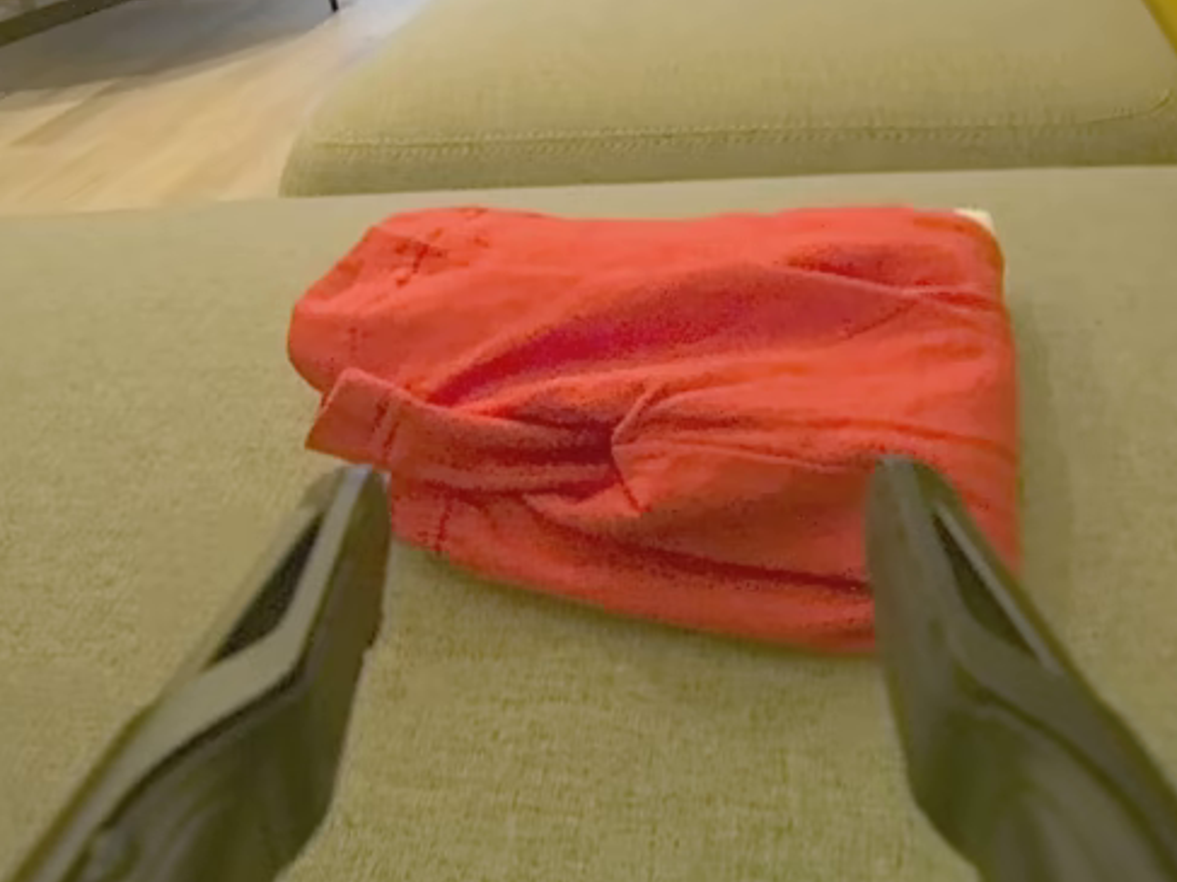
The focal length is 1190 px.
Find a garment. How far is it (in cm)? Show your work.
Location: (619, 387)
Edge pixels: (312, 428), (1016, 428)
Apparent size = 1016 − 312 = 704 px
Real size ≈ 15.4 cm
Distance = focal length × real size ÷ apparent size = 1190 × 15.4 ÷ 704 = 26.0 cm
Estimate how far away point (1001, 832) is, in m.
0.078
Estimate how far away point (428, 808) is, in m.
0.234
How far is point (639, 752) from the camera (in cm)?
23.7
